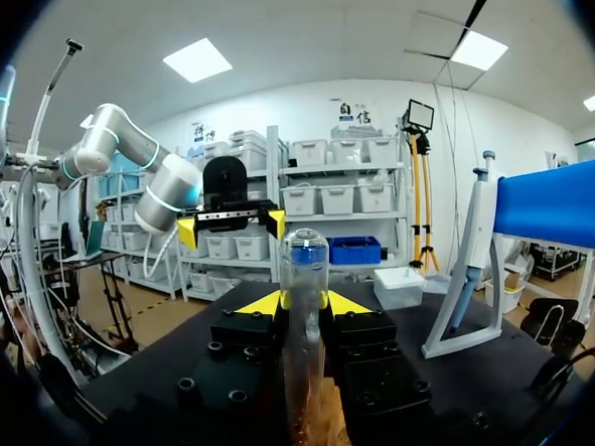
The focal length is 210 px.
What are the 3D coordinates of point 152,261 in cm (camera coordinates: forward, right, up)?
(251.7, -209.6, -56.7)

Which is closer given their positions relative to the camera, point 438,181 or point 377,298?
point 377,298

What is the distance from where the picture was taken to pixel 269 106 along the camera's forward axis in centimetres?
238.7

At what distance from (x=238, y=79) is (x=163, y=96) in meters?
1.142

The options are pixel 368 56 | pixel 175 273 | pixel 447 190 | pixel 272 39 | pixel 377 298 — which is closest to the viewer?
pixel 377 298

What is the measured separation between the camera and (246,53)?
64.71 inches

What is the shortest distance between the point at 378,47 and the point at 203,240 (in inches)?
107.95

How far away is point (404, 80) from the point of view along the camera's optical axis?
200.3 centimetres

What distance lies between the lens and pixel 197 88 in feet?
7.026

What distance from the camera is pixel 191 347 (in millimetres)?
304

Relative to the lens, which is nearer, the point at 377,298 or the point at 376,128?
the point at 377,298

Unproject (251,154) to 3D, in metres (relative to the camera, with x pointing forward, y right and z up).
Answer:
(1.926, -0.446, 0.651)

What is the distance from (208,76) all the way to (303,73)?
44.60 inches

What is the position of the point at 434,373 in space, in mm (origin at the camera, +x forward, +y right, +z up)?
(198, 192, -218)

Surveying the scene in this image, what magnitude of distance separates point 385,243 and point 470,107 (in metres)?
2.301

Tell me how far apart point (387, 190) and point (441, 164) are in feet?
3.613

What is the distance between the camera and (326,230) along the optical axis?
2.301 metres

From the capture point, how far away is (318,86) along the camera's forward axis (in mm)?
2247

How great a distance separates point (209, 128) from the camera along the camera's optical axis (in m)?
2.568

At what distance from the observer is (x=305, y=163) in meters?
1.803

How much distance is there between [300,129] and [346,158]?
2.840ft

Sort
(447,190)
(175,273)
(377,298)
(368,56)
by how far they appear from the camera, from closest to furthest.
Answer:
1. (377,298)
2. (368,56)
3. (447,190)
4. (175,273)

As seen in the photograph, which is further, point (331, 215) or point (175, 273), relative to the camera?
point (175, 273)
